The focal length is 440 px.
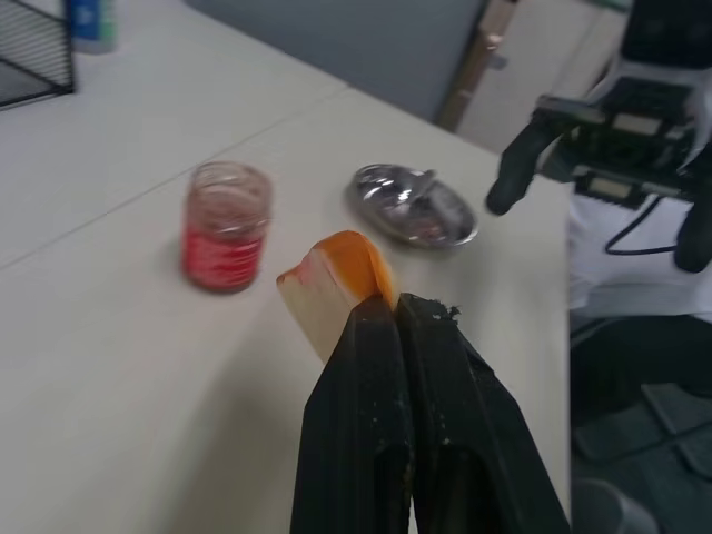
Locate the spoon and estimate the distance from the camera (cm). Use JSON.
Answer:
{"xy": [423, 186], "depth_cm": 49.5}

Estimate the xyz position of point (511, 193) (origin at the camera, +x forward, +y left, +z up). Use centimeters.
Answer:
(24.5, -8.5, 4.4)

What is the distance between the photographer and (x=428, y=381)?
6.5 cm

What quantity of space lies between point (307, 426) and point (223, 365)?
0.23 meters

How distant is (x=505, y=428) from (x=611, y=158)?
207 millimetres

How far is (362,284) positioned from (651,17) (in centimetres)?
20.2

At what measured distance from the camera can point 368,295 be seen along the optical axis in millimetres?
92

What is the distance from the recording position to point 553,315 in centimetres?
43.5

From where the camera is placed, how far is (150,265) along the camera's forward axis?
12.34 inches

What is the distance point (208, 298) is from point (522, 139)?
0.23 meters

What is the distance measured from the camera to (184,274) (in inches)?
12.48

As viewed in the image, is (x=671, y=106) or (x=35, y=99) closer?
(x=671, y=106)

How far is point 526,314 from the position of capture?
16.62 inches

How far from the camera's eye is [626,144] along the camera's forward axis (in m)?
0.21

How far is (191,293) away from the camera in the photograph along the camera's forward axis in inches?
12.12

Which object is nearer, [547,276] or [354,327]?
[354,327]

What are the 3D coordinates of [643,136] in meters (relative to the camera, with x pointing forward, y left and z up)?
(0.204, -0.134, 0.064)

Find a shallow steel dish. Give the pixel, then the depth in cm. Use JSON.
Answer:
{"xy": [413, 206], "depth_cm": 48.5}

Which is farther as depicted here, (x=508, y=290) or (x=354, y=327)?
(x=508, y=290)
